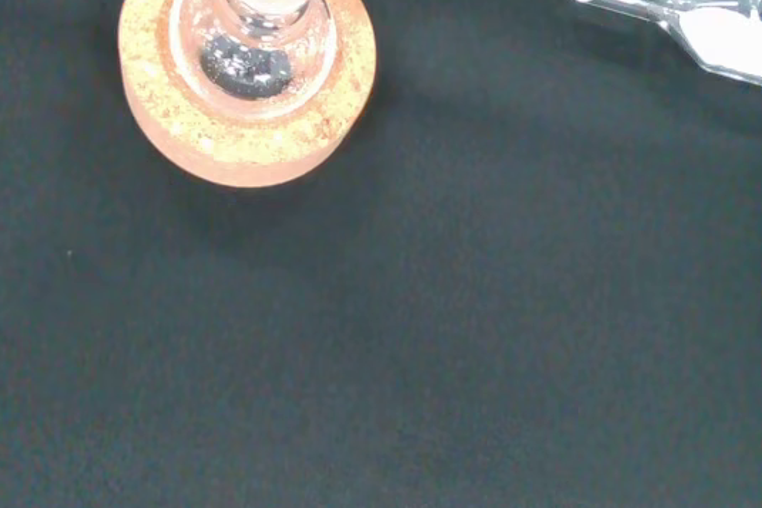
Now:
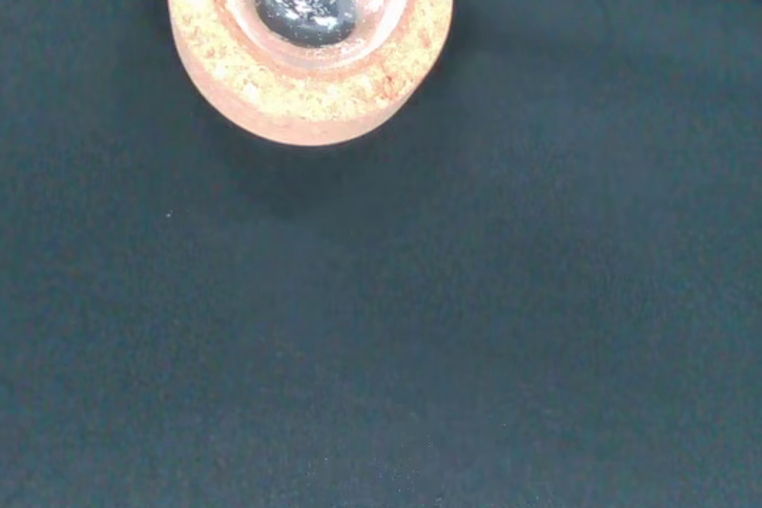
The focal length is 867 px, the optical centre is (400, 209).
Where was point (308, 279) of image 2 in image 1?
[243, 308]
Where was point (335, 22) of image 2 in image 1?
[273, 78]
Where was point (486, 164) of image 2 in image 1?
[408, 205]
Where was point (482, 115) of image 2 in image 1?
[405, 162]
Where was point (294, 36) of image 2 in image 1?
[238, 91]
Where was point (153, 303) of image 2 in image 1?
[99, 328]
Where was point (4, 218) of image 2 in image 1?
out of view
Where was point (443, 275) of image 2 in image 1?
[368, 305]
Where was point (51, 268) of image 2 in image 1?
[6, 295]
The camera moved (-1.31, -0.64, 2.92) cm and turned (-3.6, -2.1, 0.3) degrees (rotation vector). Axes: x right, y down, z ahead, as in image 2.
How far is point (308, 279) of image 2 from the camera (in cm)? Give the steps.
Match in image 1: (243, 308)
Lens distortion: small
With the camera's turn undone = (243, 308) rotated by (3.6, 2.1, -0.3) degrees = (277, 253)
Disparity in x = 277 - 308 = -31 px
Pixels from centre = 277 - 400 = -123 px
Depth = (focal length × move right - pixels from centre × move ahead) / disparity = (867 × (-1.31) - (-123) × 2.92) / (-31) = (-1135.77 - (-359.16)) / (-31) = -776.61 / (-31) = 25.1 cm
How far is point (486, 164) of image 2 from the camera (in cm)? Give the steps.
Match in image 1: (408, 205)
Lens distortion: small
With the camera's turn undone = (408, 205) rotated by (3.6, 2.1, -0.3) degrees = (440, 150)
Disparity in x = 440 - 486 = -46 px
Pixels from centre = 440 - 400 = 40 px
Depth = (focal length × move right - pixels from centre × move ahead) / disparity = (867 × (-1.31) - 40 × 2.92) / (-46) = (-1135.77 - 116.8) / (-46) = -1252.57 / (-46) = 27.2 cm
